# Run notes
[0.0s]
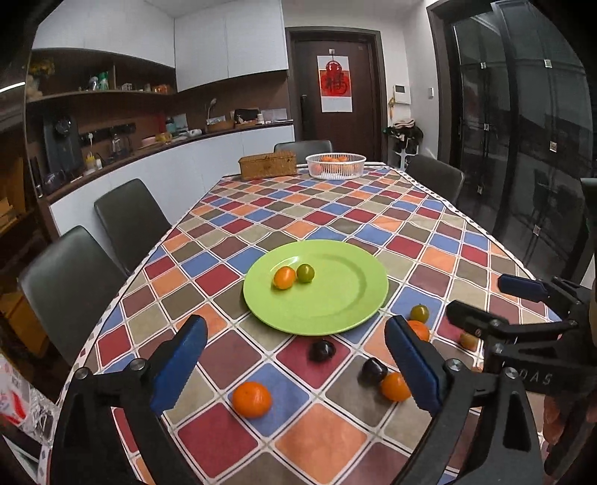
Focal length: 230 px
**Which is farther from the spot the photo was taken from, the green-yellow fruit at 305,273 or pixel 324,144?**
Pixel 324,144.

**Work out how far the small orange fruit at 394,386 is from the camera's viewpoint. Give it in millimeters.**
~182 mm.

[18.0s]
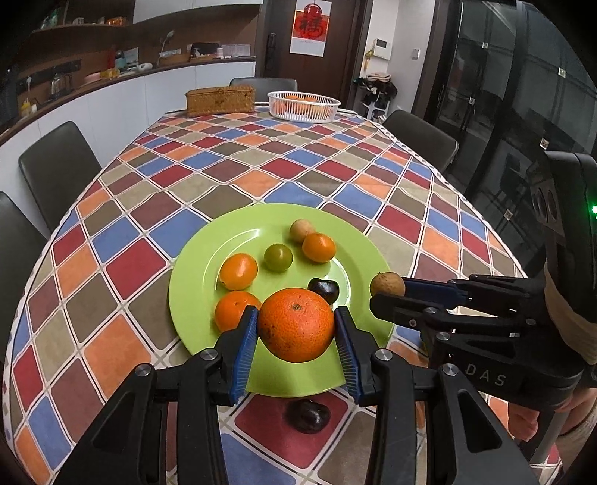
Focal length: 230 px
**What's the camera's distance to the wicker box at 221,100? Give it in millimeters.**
~649 mm.

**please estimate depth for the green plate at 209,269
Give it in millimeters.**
~217 mm.

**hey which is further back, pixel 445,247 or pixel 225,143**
Pixel 225,143.

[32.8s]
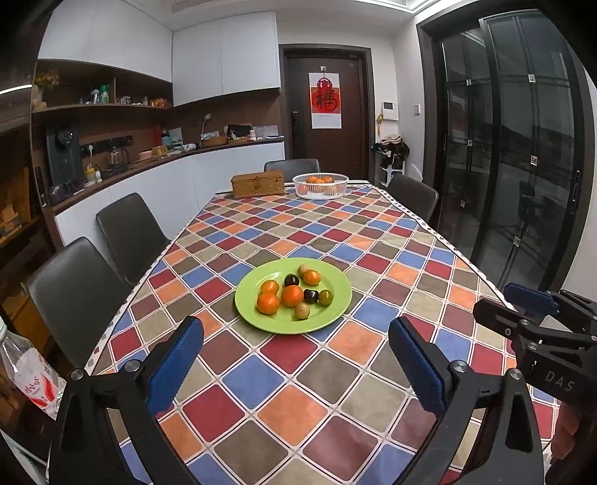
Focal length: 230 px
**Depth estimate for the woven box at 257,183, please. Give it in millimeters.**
~1053 mm.

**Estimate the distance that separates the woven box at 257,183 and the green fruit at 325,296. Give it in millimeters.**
~808 mm.

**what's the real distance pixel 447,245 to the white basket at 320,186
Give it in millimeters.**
~561 mm.

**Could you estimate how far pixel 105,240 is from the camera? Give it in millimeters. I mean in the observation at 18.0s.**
~239 mm.

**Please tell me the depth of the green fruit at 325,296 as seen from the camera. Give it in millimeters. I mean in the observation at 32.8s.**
~397 mm.

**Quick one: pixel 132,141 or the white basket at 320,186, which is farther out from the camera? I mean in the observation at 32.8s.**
Pixel 132,141.

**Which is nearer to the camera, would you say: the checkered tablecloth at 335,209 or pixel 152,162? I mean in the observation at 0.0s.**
The checkered tablecloth at 335,209.

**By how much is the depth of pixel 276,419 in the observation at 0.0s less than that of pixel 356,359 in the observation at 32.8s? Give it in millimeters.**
117 mm.

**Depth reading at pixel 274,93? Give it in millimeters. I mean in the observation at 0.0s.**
~1804 mm.

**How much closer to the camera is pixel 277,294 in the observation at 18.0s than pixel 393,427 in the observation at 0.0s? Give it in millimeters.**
48 mm.

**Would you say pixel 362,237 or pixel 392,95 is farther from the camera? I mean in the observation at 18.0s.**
Pixel 392,95.

